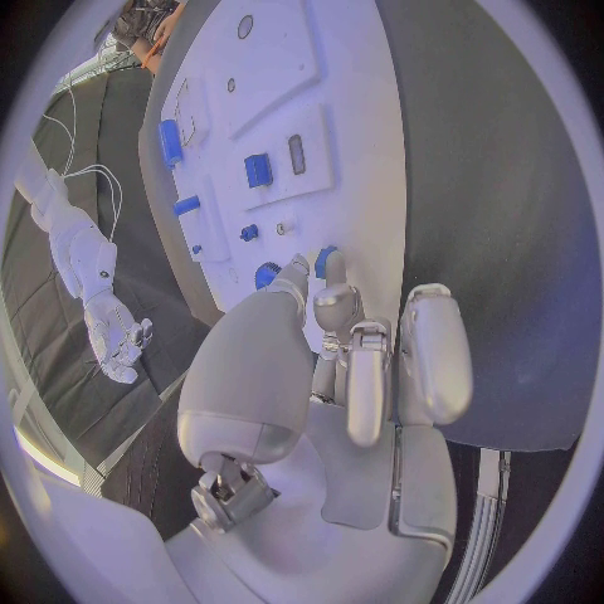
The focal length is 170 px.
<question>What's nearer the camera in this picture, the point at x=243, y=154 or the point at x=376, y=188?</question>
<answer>The point at x=376, y=188.</answer>
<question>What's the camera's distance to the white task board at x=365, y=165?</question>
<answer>Around 99 mm.</answer>
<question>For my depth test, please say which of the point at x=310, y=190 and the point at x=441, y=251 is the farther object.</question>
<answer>The point at x=310, y=190.</answer>
